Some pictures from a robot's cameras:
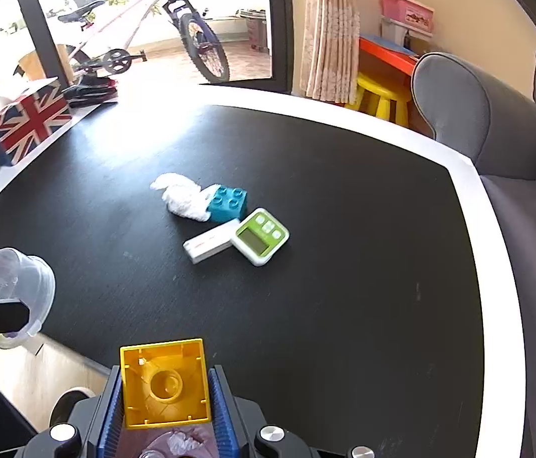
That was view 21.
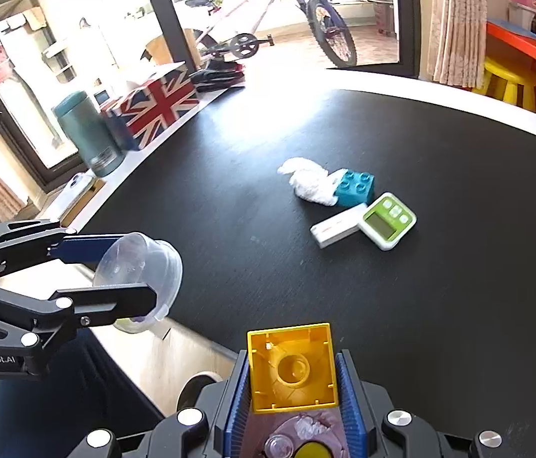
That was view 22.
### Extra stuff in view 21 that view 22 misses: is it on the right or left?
right

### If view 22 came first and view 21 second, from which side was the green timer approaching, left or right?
right

